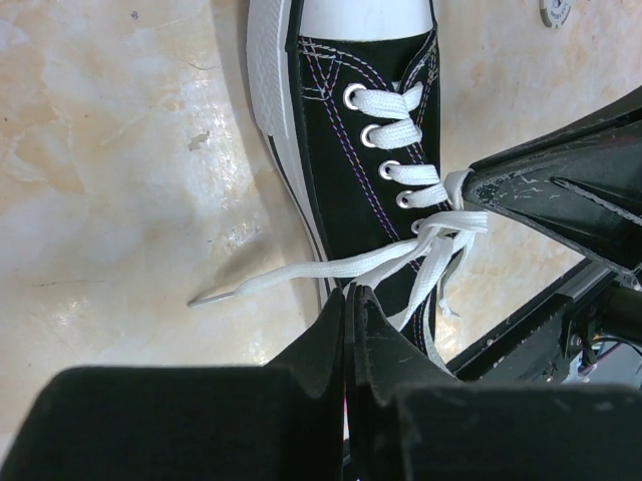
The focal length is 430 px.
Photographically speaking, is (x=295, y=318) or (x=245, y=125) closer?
(x=245, y=125)

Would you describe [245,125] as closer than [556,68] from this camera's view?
Yes

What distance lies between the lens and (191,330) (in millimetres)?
189

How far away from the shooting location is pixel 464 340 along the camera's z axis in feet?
1.10

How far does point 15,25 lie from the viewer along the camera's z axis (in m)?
0.13

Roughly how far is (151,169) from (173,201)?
0.01 meters

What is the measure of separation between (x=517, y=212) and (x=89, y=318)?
175mm

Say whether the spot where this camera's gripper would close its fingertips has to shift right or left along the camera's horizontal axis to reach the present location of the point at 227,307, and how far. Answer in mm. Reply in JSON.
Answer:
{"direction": "left", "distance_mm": 53}

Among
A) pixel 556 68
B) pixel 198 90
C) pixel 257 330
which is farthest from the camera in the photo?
pixel 556 68

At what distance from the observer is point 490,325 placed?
1.170 ft

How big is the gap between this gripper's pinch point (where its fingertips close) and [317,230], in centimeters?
4.4

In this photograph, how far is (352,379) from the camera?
0.240 ft

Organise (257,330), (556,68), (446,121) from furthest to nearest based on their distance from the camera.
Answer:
(556,68)
(446,121)
(257,330)

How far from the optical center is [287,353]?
90 millimetres

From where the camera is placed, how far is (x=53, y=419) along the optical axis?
33mm

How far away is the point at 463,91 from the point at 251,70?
14.9 cm

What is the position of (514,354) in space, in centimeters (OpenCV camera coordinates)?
(18.3, 10.8, 39.6)

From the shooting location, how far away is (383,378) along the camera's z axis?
0.07m

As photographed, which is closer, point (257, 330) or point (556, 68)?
point (257, 330)

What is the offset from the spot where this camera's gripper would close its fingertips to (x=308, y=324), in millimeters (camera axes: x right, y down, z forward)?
(-18, 25, 80)

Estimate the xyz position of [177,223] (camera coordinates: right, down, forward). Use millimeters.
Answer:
(-55, -6, 172)

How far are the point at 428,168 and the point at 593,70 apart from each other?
275 millimetres

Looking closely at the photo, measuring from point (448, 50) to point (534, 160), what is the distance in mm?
102

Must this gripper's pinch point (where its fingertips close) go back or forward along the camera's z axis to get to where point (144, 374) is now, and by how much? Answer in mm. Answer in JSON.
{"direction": "back", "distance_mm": 114}

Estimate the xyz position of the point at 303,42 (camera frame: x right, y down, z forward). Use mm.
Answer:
(-6, -67, 147)

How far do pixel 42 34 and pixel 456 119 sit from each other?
0.677ft

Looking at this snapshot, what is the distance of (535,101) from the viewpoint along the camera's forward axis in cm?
30.5
